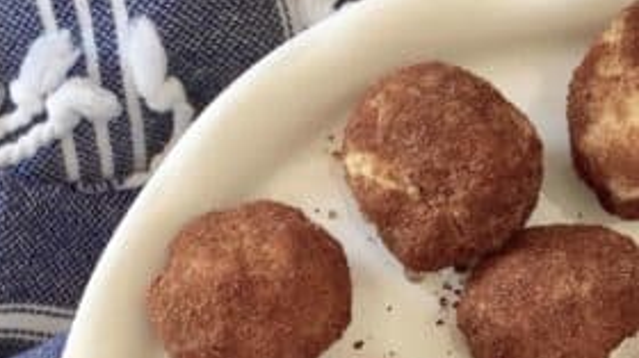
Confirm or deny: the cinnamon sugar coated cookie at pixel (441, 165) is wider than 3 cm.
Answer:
yes
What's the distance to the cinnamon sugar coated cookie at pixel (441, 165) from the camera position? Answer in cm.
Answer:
56 cm
